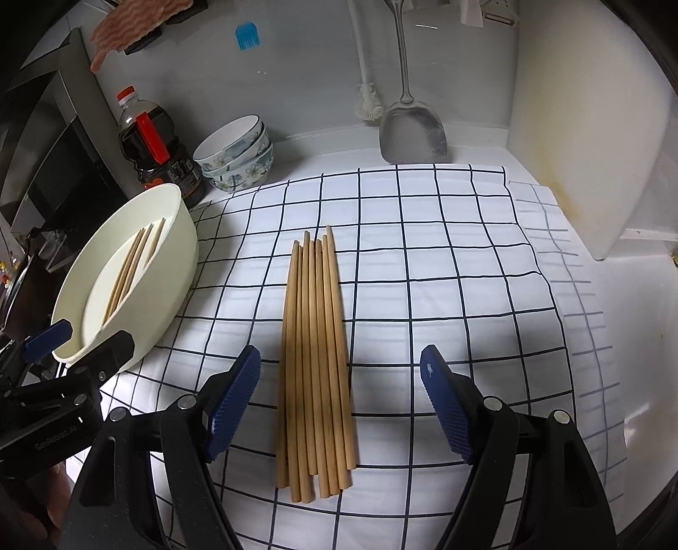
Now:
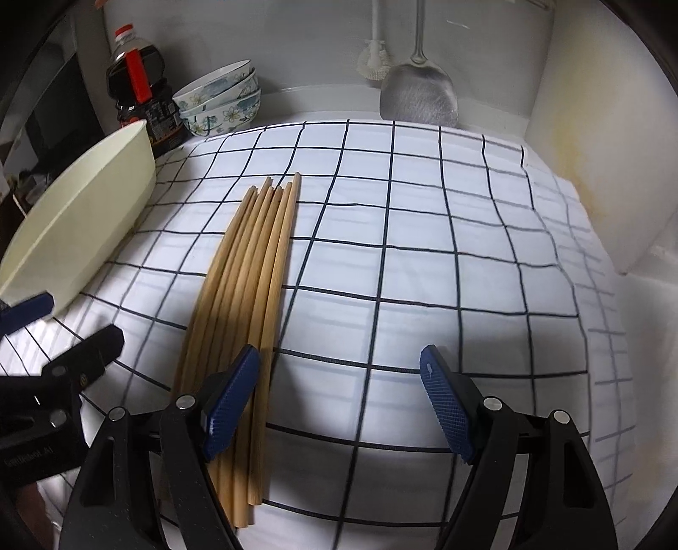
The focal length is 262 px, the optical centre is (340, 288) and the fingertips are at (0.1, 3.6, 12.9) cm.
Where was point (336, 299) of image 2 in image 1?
[382, 324]
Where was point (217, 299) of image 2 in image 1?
[298, 337]
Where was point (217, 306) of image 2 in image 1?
[299, 342]
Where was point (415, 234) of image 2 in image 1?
[428, 267]
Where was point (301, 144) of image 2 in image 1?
[324, 197]
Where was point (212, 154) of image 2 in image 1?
[246, 210]
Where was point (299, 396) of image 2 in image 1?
[370, 392]
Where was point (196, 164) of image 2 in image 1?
[233, 220]
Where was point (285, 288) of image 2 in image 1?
[344, 322]
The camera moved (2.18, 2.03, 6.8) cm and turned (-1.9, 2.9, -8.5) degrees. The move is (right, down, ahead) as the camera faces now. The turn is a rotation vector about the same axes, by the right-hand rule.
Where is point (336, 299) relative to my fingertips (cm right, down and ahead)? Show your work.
Same point in image 1: (382, 324)
Lens distortion: small
With the camera's turn undone = (382, 324) rotated by (1.9, -2.9, 8.5) degrees = (363, 320)
Disparity in x = 363 - 336 = 27 px
Pixels from centre = 363 - 340 = 23 px
Depth = (focal length * move right - pixels from centre * move ahead) / disparity = (262 * 2.18 - 23 * 6.8) / 27 = (571.16 - 156.4) / 27 = 414.76 / 27 = 15.4 cm
Right of the camera = (x - centre x) * depth / focal length = (336 - 340) * 15.4 / 262 = -0.2 cm
Down from the camera = (y - centre y) * depth / focal length = (299 - 288) * 15.4 / 262 = 0.6 cm
From the fingertips = (right, down, depth) - fingertips = (-0.2, 0.6, 15.4) - (0.1, 3.6, 12.9) = (-0.3, -3.0, 2.5) cm
Between the fingers? no
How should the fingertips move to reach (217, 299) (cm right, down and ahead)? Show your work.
Same point in image 1: (298, 337)
Lens distortion: too large to triangulate
Estimated depth ~ 14.4 cm
Right of the camera ~ -7.4 cm
Down from the camera ~ 0.7 cm
From the fingertips = (right, down, depth) - fingertips = (-7.4, 0.7, 14.4) - (0.1, 3.6, 12.9) = (-7.5, -2.9, 1.5) cm
Between the fingers? no
